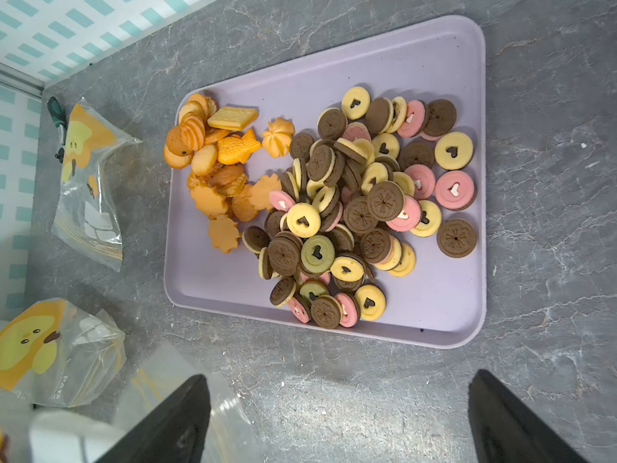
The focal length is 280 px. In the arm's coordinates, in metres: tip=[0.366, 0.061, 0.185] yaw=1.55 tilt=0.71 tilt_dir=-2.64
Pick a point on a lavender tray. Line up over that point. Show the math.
Lavender tray: at (440, 298)
Spot straight below the gripper: (413, 324)
Error right in the picture ≈ 0.025 m
Error up in the picture ≈ 0.023 m
Picture right, in the arm's axes = (cos(yaw), sin(yaw)) = (cos(1.55), sin(1.55)) = (0.021, 1.000)
Picture up, in the arm's axes = (-sin(yaw), cos(yaw)) = (-1.000, 0.021)
Move = error right × picture right + error up × picture up = 0.025 × (0.021, 1.000) + 0.023 × (-1.000, 0.021) = (-0.022, 0.025) m
Target = tip + move = (0.366, 0.061) + (-0.022, 0.025) = (0.344, 0.086) m
Length of the move = √((-0.022)² + 0.025²) = 0.033 m
Lined up already (within 0.02 m)? 0.033 ≥ 0.02, so no
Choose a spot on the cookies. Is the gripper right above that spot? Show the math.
Cookies: at (331, 199)
Spot straight below the gripper: (413, 324)
Error right in the picture ≈ -0.060 m
Error up in the picture ≈ 0.103 m
Picture right, in the arm's axes = (cos(yaw), sin(yaw)) = (cos(1.55), sin(1.55)) = (0.021, 1.000)
Picture up, in the arm's axes = (-sin(yaw), cos(yaw)) = (-1.000, 0.021)
Move = error right × picture right + error up × picture up = -0.060 × (0.021, 1.000) + 0.103 × (-1.000, 0.021) = (-0.104, -0.058) m
Target = tip + move = (0.366, 0.061) + (-0.104, -0.058) = (0.262, 0.003) m
Length of the move = √((-0.104)² + (-0.058)²) = 0.119 m
Lined up (within 0.02 m)? 0.119 ≥ 0.02, so no
